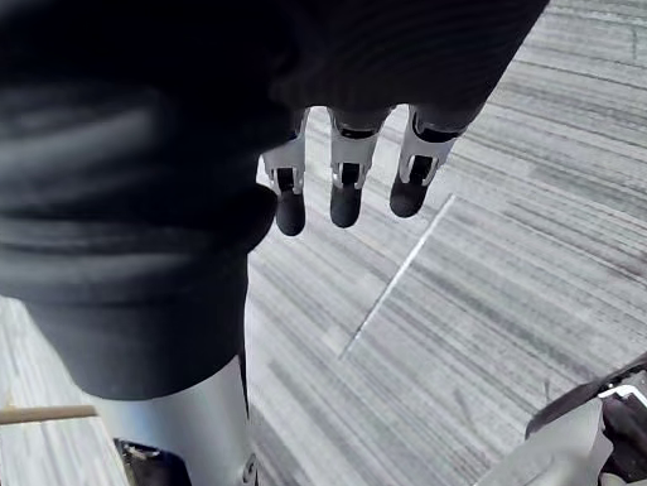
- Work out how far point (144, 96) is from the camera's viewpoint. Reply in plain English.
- I'd estimate 4.1 cm.
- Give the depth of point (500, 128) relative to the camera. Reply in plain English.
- 57.3 cm from the camera.
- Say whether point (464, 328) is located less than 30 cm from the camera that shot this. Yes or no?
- No
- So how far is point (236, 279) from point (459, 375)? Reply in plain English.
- Best guess: 52.0 cm.
